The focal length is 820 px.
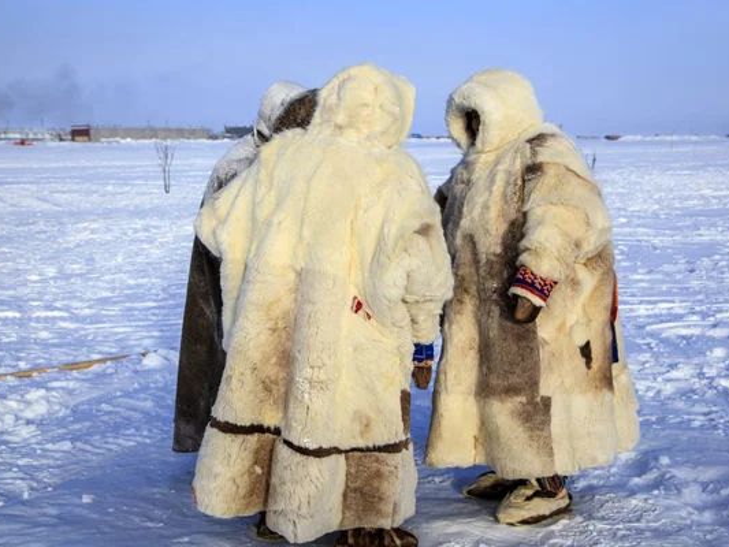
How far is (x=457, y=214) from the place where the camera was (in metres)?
3.17

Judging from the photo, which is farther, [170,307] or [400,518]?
[170,307]

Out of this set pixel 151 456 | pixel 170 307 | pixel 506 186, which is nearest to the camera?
pixel 506 186

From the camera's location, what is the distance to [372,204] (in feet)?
8.17

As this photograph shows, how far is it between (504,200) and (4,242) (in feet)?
32.2

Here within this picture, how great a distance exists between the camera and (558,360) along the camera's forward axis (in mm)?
2925

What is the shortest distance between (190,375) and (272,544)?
78 cm

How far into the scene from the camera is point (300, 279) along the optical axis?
2543 mm

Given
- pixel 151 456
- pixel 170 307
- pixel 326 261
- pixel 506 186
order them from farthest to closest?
1. pixel 170 307
2. pixel 151 456
3. pixel 506 186
4. pixel 326 261

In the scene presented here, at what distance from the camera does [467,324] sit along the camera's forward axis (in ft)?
10.0

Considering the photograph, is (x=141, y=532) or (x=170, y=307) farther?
(x=170, y=307)

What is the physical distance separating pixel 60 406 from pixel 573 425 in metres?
2.70

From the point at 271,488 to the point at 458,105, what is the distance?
1592 millimetres

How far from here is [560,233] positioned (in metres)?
2.77

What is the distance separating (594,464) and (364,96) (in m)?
1.53

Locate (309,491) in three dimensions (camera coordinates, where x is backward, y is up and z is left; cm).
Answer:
(-245, -65, 16)

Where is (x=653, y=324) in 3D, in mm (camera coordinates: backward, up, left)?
(-6113, -382, -2149)

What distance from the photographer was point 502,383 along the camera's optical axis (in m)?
2.93

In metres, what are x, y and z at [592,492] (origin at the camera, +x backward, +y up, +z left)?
(-3.22, -0.86, -0.89)

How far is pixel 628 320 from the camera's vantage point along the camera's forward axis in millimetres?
6275

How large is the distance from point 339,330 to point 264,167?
1.95 feet

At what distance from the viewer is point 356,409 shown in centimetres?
252

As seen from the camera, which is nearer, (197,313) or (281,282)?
(281,282)
